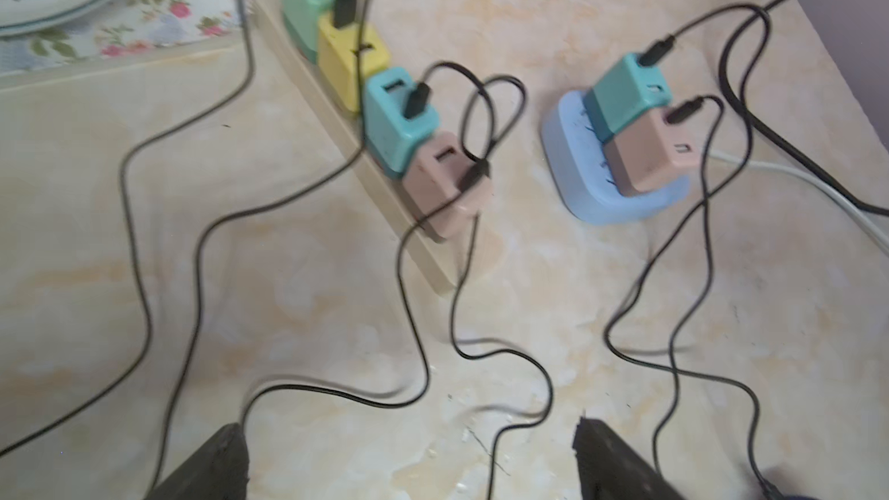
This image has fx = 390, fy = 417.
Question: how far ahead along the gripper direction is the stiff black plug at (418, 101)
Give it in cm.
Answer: 13.1 centimeters

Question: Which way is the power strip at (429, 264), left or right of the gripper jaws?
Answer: right

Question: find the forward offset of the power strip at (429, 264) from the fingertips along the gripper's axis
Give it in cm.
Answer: 14.1 centimeters

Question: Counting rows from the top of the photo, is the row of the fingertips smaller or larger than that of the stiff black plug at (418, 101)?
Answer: larger

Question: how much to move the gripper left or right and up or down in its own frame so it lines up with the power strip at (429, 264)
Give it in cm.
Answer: right: 1.6 centimeters and down: 3.5 centimeters

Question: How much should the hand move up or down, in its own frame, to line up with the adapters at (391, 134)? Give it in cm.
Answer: up: 4.1 centimeters

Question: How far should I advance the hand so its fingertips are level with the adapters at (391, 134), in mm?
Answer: 135 millimeters

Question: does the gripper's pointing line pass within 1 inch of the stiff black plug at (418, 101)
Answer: no

